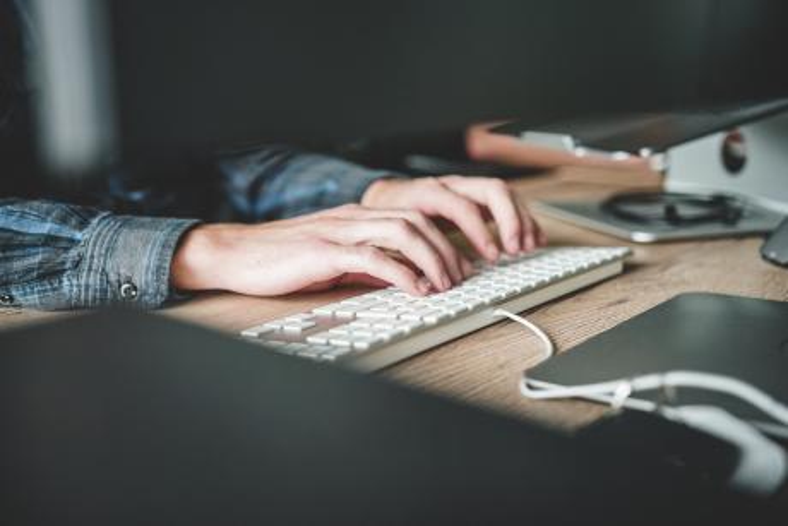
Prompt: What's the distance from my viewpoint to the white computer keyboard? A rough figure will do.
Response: roughly 713 mm

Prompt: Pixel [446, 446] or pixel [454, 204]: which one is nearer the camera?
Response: pixel [446, 446]

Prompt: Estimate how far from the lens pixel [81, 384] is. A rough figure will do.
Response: roughly 475 mm

